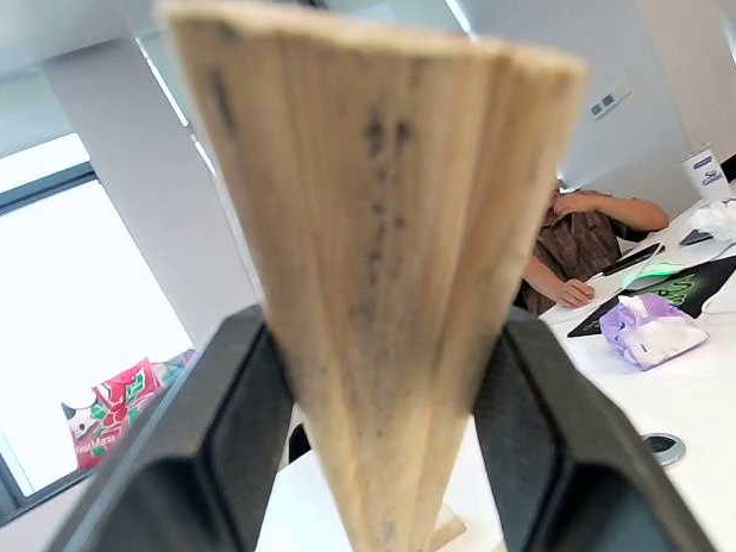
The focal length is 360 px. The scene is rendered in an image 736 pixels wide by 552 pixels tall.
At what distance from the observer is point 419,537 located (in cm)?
11.4

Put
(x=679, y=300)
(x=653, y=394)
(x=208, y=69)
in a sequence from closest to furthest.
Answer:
(x=208, y=69), (x=653, y=394), (x=679, y=300)

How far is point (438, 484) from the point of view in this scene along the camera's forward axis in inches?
3.89

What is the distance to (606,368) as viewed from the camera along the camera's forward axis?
552 millimetres

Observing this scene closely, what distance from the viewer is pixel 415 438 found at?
0.275 feet

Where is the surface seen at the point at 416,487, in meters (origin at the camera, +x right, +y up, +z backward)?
(0.013, -0.058, -0.097)

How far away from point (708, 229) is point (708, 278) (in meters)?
0.19

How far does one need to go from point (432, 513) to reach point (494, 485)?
1.94 inches

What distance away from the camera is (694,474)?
298mm

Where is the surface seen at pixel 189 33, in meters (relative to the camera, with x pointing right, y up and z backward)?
(-0.023, 0.031, -0.047)

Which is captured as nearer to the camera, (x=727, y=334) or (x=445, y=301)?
(x=445, y=301)

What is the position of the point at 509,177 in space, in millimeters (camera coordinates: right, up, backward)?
(22, 16, -58)

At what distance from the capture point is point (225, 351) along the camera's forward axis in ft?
0.21

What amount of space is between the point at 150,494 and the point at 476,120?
7.1 centimetres

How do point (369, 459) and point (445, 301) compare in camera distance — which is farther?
point (369, 459)

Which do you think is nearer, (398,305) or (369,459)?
(398,305)

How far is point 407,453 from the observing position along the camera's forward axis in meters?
0.09

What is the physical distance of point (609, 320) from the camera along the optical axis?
585 millimetres

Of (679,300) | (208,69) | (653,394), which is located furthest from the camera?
(679,300)

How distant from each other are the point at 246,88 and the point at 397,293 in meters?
0.04

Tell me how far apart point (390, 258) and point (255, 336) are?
29 millimetres

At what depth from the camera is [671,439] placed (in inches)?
13.67
